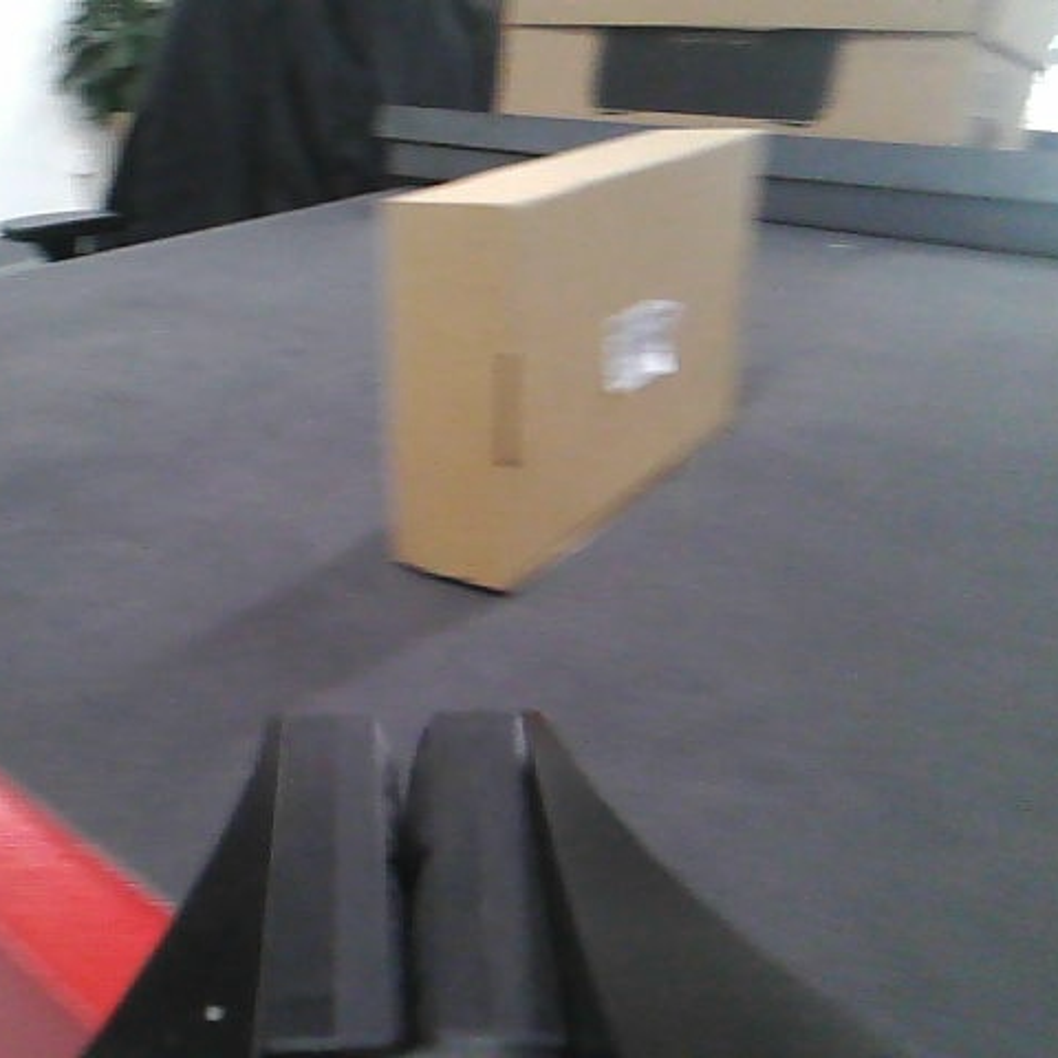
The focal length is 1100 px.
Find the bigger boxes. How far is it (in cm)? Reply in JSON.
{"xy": [730, 76], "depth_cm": 105.6}
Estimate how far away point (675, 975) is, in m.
0.074
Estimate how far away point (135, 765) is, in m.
0.343
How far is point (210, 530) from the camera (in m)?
0.485
